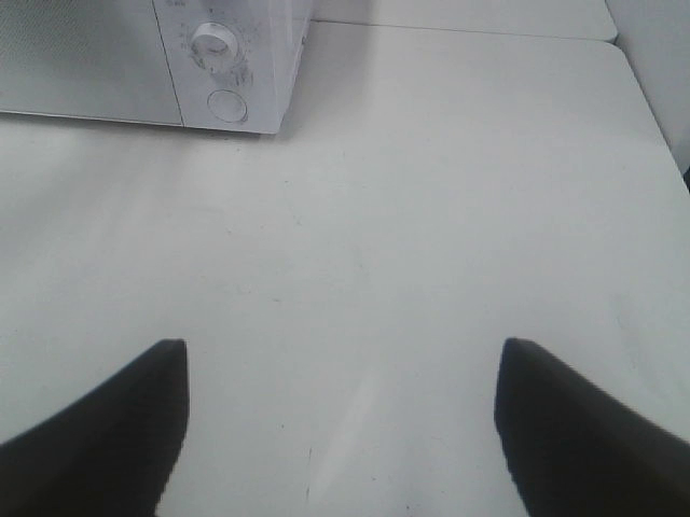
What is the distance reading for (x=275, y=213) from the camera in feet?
1.563

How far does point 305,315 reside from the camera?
16.19 inches

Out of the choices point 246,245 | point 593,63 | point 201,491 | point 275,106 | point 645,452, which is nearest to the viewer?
point 645,452

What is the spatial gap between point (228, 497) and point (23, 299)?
0.730 ft

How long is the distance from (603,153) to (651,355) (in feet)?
0.741

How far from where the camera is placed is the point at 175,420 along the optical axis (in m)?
0.109

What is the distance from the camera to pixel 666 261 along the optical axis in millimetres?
456

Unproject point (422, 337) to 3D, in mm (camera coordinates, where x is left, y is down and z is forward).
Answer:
(-57, 75, 401)

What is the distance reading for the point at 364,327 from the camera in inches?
15.94

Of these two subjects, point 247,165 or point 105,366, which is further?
point 247,165

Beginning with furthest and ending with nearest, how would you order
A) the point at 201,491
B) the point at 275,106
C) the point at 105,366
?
the point at 275,106 > the point at 105,366 > the point at 201,491

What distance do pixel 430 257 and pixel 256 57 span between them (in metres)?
0.224

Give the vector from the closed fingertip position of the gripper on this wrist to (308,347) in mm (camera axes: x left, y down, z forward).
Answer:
(27, 49, 273)

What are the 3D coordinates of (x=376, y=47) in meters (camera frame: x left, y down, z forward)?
(-0.038, -0.230, 0.653)

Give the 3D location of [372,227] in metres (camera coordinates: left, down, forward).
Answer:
(-0.024, -0.009, 0.469)

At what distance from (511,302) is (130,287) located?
0.980ft

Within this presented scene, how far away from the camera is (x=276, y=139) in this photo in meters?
0.540

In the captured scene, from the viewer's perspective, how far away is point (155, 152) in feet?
1.716

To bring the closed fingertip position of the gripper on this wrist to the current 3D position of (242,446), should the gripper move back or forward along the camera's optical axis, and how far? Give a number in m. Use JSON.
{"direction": "forward", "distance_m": 0.228}

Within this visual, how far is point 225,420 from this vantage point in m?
0.359

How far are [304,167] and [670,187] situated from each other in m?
0.347

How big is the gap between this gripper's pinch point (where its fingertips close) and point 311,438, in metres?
0.253

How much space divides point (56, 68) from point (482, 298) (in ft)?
1.381

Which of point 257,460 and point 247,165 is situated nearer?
point 257,460

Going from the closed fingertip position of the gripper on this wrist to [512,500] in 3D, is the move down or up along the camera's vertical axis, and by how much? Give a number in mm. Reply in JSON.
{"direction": "down", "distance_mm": 129}

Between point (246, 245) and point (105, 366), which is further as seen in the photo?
point (246, 245)

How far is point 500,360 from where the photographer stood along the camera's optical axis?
391 mm
